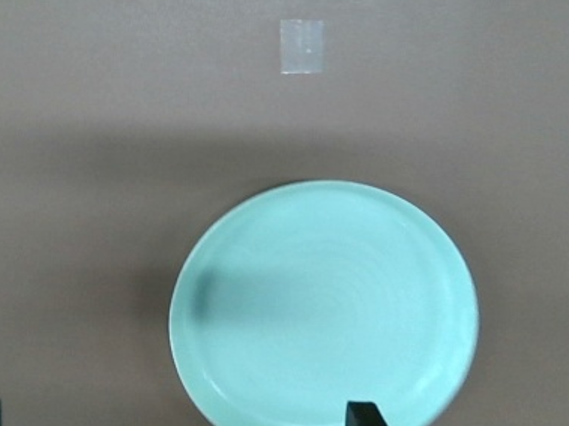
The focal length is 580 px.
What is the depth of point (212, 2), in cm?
32.8
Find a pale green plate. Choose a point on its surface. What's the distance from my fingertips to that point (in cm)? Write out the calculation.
Where the fingertips would meet: pixel (175, 413), depth ≈ 16.4 cm
Pale green plate: pixel (325, 296), depth ≈ 36.4 cm
Forward = object depth - fingertip depth = 36.4 - 16.4 = 20.0 cm
Right of the fingertips ≈ 8.1 cm
Down from the fingertips ≈ 0.2 cm
Total distance = √(forward² + right² + down²) = √(20.0² + 8.1² + 0.2²) = 21.6 cm
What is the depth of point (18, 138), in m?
0.35
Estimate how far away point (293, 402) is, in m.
0.38
